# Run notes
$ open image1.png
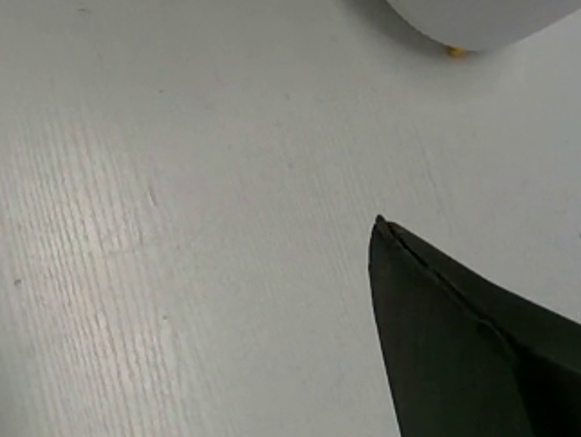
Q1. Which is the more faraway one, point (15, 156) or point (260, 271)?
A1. Seen from the camera, of point (15, 156) and point (260, 271) the further one is point (260, 271).

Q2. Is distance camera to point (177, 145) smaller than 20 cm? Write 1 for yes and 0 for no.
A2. 0

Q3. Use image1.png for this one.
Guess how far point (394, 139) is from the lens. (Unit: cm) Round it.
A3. The scene depth at point (394, 139) is 43 cm.

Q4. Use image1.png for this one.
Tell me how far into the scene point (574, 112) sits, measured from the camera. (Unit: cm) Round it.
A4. The range from the camera to point (574, 112) is 51 cm.

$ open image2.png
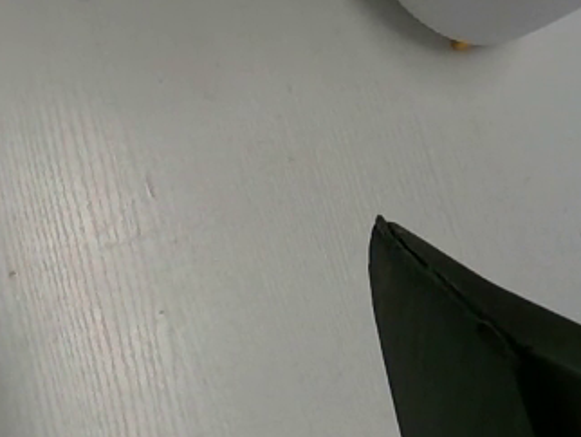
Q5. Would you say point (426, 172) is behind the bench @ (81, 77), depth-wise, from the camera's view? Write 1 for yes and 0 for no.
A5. 1

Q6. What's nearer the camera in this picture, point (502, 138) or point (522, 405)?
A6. When point (502, 138) and point (522, 405) are compared by distance to the camera, the closer is point (522, 405).

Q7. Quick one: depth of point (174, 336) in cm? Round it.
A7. From the viewpoint of this photo, point (174, 336) is 34 cm away.

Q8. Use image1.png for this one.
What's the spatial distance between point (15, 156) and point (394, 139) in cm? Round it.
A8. The Euclidean distance from point (15, 156) to point (394, 139) measures 22 cm.

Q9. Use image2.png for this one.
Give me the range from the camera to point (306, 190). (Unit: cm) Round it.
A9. Point (306, 190) has a depth from the camera of 39 cm.

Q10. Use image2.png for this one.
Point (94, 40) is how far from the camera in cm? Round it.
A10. Seen from the camera, point (94, 40) lies at a depth of 35 cm.

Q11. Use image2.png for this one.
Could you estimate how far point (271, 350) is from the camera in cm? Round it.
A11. The camera sees point (271, 350) at a depth of 36 cm.

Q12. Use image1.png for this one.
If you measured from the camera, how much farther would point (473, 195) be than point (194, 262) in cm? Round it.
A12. Compared with point (194, 262), point (473, 195) is farther from the lens by 9 cm.

